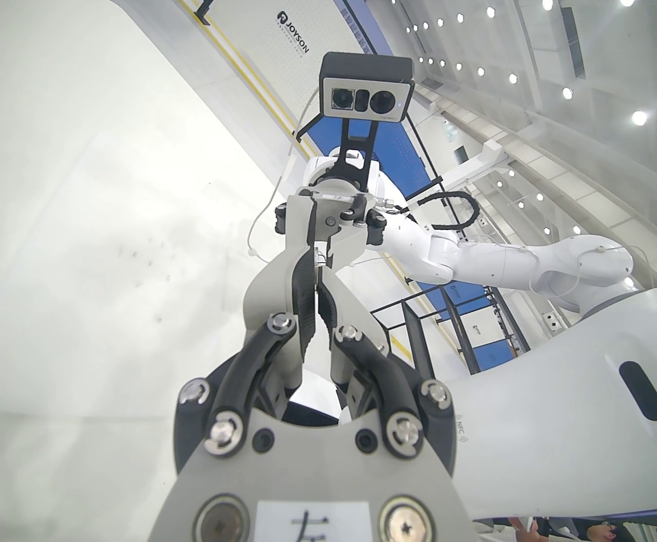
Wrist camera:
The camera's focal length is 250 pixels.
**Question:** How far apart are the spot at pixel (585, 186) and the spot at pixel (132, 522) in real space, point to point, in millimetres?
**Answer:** 6371 millimetres

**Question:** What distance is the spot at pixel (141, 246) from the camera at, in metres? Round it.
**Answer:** 0.27 metres

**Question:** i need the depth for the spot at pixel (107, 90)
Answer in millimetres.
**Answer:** 301 millimetres

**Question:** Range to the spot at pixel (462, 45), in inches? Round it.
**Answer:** 198 inches

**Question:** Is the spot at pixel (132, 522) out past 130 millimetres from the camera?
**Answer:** Yes

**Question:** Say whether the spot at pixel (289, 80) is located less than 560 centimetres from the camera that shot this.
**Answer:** Yes

